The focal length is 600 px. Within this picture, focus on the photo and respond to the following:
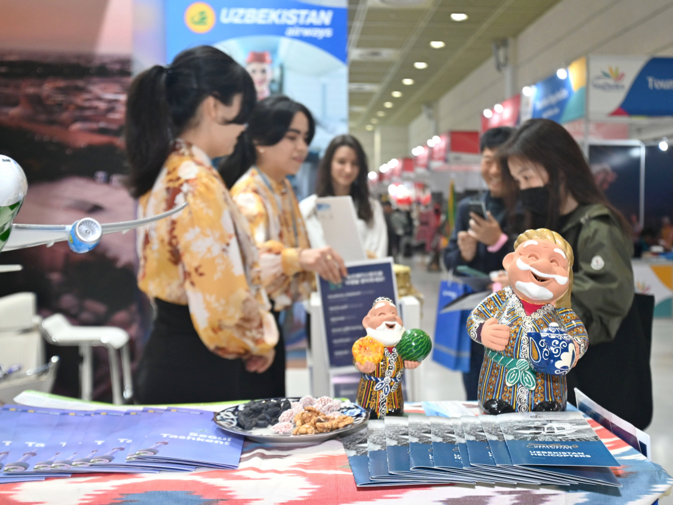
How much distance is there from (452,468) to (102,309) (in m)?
2.86

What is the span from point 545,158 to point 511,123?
680 cm

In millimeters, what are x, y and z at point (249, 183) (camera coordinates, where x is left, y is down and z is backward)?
(351, -279, -2430)

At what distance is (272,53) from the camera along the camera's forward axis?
401cm

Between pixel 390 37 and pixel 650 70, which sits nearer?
pixel 650 70

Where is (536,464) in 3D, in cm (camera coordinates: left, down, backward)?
(-30, 32, -92)

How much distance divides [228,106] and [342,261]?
2.14ft

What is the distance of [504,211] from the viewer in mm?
2942

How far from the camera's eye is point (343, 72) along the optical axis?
4074 mm

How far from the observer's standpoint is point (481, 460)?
3.07 ft

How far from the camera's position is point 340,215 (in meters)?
2.51

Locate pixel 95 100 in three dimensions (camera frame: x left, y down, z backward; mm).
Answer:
(1288, -813, -3222)

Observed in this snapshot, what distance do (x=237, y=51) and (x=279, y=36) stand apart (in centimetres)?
30

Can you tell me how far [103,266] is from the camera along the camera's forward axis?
3.32 meters

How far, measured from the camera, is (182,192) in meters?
1.57

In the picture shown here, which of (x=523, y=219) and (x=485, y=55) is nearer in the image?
(x=523, y=219)

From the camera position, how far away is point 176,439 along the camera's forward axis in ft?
3.50

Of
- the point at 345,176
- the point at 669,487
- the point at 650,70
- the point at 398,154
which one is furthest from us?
the point at 398,154

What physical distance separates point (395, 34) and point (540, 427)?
10.8 meters

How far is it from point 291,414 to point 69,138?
2.65m

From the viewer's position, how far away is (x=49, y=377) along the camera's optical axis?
2.66m

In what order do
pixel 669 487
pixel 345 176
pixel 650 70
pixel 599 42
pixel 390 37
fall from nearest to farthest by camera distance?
pixel 669 487 → pixel 345 176 → pixel 650 70 → pixel 599 42 → pixel 390 37

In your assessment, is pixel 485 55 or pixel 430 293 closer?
pixel 430 293
